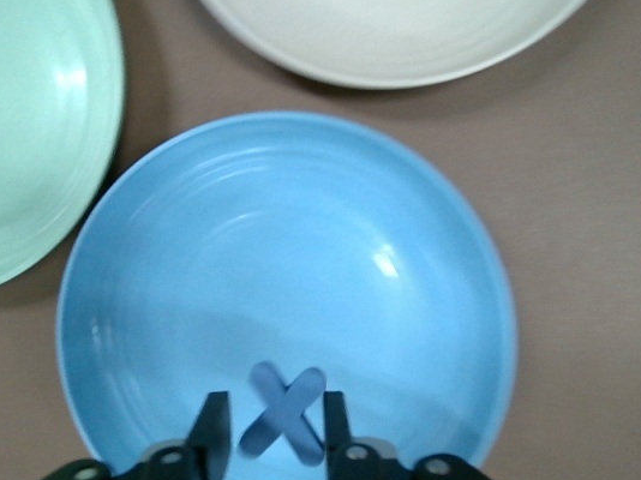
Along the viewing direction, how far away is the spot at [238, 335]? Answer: 22.9 cm or so.
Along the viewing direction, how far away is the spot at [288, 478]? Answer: 22.5 cm or so.
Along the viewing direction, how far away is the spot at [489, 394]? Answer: 20.7 cm or so.
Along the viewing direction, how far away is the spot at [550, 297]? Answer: 22.5 cm or so.
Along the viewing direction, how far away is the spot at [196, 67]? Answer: 23.1 cm or so.
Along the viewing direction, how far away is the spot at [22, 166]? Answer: 23.4 cm or so.
